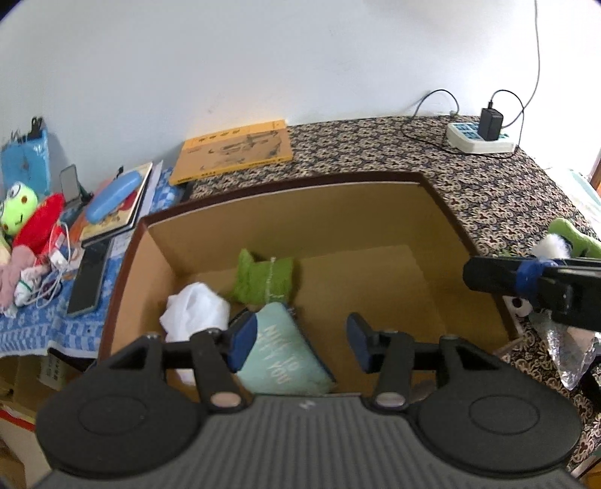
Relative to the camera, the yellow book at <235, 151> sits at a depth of 0.544 meters.
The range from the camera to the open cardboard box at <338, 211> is 0.314 meters.
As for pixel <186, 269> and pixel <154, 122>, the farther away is pixel <154, 122>.
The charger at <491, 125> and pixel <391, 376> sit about 0.598 meters from each other.
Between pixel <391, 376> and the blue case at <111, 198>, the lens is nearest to pixel <391, 376>.
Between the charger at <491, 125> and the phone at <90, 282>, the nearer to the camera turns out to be the phone.
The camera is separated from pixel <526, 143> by 0.707 meters.
